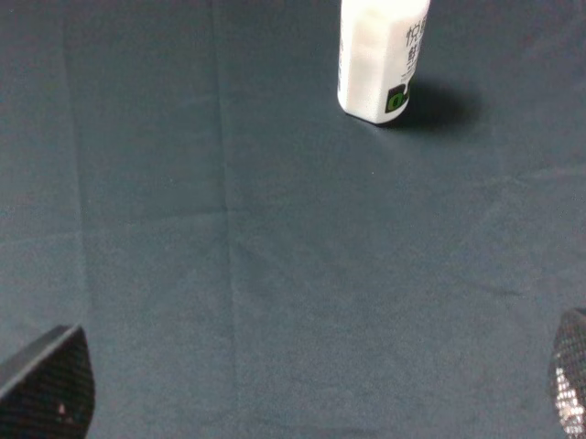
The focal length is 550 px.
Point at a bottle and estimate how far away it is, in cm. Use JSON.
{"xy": [381, 31], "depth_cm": 35.9}
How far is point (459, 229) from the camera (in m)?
0.390
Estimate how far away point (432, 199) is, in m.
0.402
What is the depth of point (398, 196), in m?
0.404
